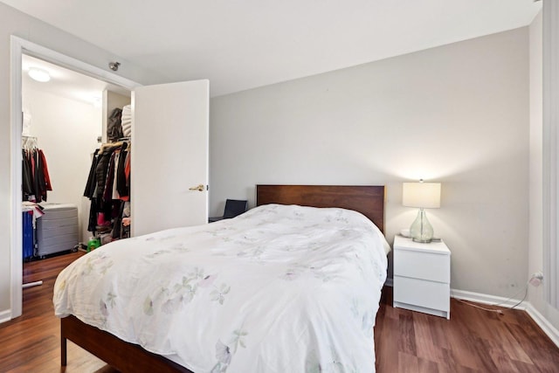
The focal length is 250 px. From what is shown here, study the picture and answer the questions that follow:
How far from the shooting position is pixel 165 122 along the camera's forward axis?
251 centimetres

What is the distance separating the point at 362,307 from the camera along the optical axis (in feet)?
3.22

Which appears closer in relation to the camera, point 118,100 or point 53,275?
point 53,275

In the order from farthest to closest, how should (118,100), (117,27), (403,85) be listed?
(118,100) > (403,85) > (117,27)

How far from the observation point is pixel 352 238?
165 cm

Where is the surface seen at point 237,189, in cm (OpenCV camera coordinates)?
(-57, 5, 340)

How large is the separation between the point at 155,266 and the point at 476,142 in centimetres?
262

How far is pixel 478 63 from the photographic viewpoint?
7.18 feet

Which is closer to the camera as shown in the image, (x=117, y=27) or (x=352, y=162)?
(x=117, y=27)

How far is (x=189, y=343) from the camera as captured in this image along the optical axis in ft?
2.85

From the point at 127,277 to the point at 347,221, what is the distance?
1713mm

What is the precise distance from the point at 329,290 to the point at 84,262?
1231 millimetres

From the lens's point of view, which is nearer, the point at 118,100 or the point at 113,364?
the point at 113,364

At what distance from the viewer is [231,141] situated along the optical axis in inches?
136

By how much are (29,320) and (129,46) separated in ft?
7.80

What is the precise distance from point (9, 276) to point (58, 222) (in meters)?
1.94

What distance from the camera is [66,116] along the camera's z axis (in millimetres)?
3863

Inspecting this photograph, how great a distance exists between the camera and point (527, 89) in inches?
80.3

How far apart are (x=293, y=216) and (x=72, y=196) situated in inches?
147

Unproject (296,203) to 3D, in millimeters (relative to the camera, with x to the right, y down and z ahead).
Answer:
(193, 188, 2852)

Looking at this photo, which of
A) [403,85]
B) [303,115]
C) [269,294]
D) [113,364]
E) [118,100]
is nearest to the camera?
[269,294]

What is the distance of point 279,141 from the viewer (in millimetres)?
3094

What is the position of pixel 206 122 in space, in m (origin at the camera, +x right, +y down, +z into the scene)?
(-0.69, -0.61, 2.39)
